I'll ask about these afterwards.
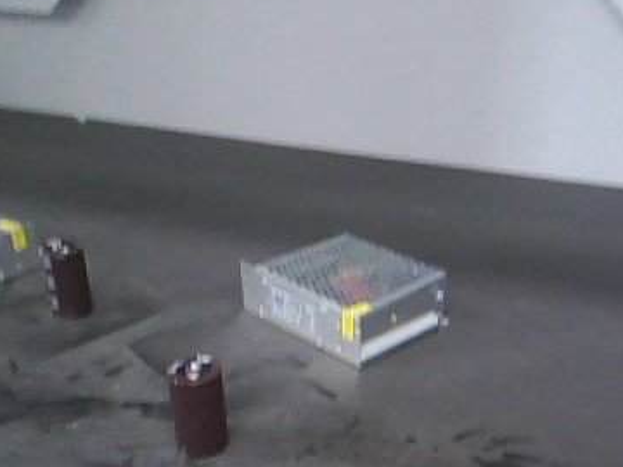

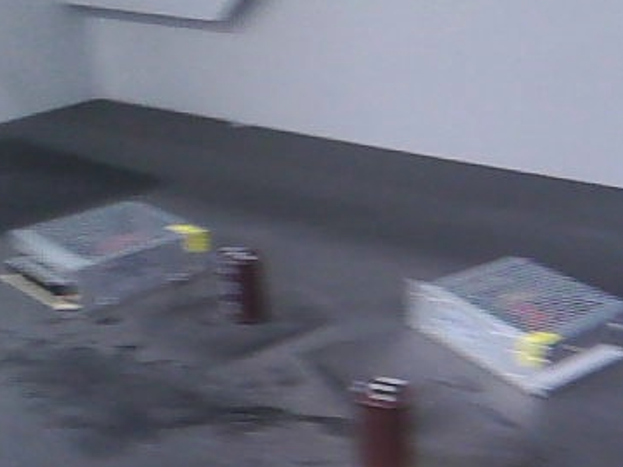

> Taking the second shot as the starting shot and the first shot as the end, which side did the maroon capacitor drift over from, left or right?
Right.
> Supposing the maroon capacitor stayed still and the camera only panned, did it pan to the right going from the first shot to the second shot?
No.
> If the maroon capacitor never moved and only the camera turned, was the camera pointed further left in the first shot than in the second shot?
No.
